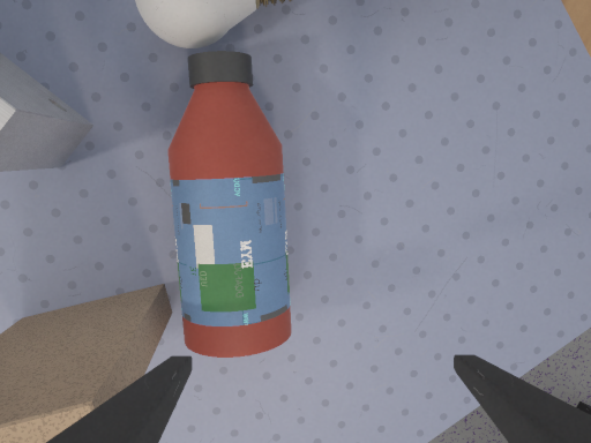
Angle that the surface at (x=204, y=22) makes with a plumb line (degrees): 38
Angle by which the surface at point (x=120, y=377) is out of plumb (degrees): 0
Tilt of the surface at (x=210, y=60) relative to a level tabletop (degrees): 14
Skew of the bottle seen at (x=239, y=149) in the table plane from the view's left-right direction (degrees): 87
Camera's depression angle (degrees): 80
